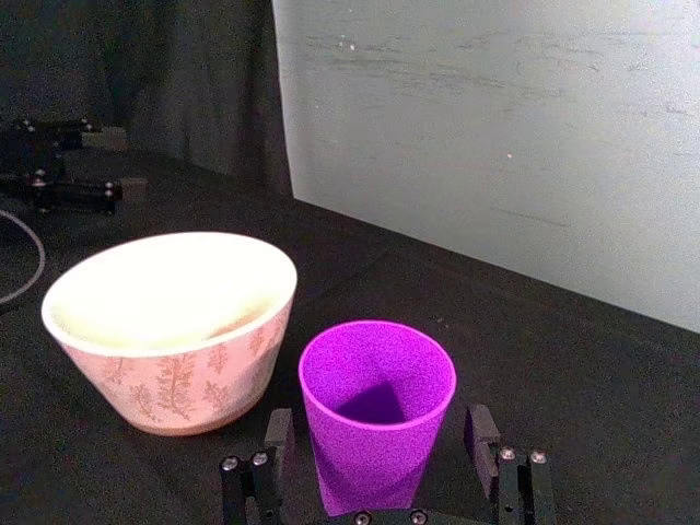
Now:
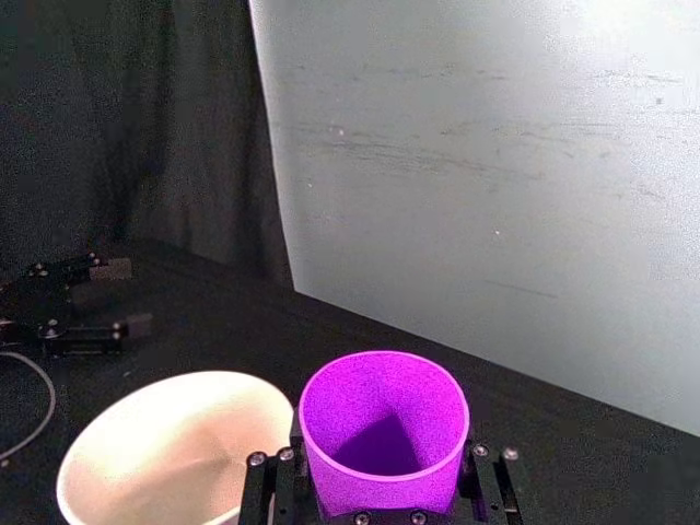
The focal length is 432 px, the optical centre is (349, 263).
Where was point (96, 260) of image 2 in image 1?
[88, 126]
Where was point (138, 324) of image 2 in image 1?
[132, 188]
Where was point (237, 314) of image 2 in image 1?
[237, 215]
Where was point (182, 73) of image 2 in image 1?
out of view
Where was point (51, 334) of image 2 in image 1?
[39, 182]
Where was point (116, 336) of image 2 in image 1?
[108, 194]
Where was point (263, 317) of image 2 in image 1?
[263, 218]
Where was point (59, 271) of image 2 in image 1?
[48, 131]
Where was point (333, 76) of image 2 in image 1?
out of view
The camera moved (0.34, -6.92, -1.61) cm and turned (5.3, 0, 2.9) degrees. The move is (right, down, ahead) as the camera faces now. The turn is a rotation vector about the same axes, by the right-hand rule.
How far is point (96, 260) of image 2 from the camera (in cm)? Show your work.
Same point in image 1: (88, 126)
Lens distortion: small
With the camera's turn undone = (88, 126) rotated by (-5.3, 0, -2.9) degrees = (89, 182)
Parallax in y = 182 - 260 = -78 px
Pixels from centre = 182 - 263 = -81 px
Depth = (focal length * move down - pixels from centre * move ahead) / parallax = (432 * (-6.92) - (-81) * (-1.61)) / (-78) = (-2989.44 - 130.41) / (-78) = -3119.85 / (-78) = 40.0 cm
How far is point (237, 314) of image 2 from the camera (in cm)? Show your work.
Same point in image 1: (237, 215)
Lens distortion: small
With the camera's turn undone = (237, 215) rotated by (-5.3, 0, -2.9) degrees = (236, 261)
Parallax in y = 261 - 314 = -53 px
Pixels from centre = 261 - 263 = -2 px
Depth = (focal length * move down - pixels from centre * move ahead) / parallax = (432 * (-6.92) - (-2) * (-1.61)) / (-53) = (-2989.44 - 3.22) / (-53) = -2992.66 / (-53) = 56.5 cm
